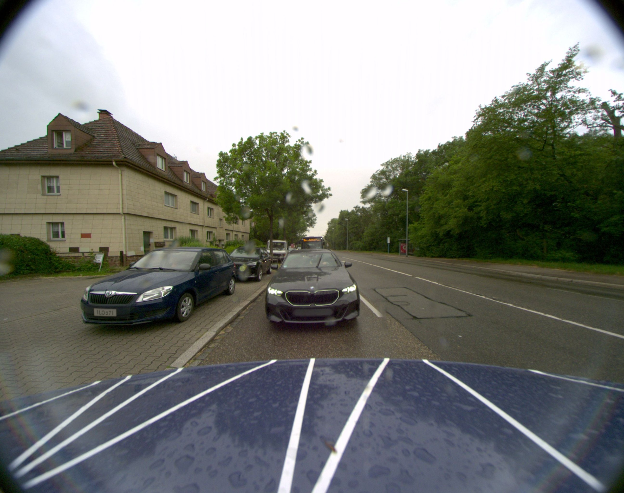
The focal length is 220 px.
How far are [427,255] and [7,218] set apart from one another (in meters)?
39.8

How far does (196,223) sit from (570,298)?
24.1m

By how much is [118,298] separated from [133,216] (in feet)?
42.6

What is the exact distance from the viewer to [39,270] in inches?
428

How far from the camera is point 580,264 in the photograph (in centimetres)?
1285

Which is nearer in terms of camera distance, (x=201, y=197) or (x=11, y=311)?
(x=11, y=311)

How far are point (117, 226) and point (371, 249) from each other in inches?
2123

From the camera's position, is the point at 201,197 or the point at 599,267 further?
the point at 201,197

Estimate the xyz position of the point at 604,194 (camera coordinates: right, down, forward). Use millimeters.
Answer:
(17163, -3199, 12899)

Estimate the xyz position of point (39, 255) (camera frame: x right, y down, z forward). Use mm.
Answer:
(-13593, 327, 10865)

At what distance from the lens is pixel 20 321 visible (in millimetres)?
4696

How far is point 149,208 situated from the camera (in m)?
14.7

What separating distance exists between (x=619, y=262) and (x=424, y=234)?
19.1 metres

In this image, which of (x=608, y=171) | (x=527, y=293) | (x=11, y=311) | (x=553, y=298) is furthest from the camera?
(x=608, y=171)

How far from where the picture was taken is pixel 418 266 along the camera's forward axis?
57.6 feet

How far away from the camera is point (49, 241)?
1293 cm

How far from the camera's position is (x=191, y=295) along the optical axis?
179 inches

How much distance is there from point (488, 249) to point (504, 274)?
9.83 meters

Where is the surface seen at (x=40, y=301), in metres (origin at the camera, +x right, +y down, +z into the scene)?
(-7.91, 1.52, 6.35)

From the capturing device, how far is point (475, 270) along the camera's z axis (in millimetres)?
15315

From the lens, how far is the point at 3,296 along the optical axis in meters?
7.01

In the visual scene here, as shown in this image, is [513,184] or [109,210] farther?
[513,184]

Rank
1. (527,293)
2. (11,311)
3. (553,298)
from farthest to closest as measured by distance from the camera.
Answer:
1. (527,293)
2. (553,298)
3. (11,311)
